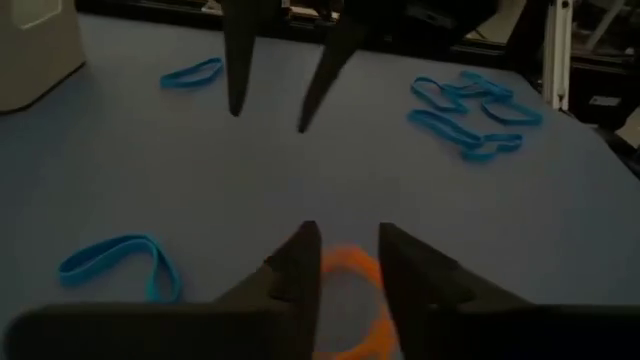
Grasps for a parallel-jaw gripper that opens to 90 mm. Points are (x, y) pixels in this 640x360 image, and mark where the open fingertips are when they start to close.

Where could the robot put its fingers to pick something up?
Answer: [[54, 263], [200, 278]]

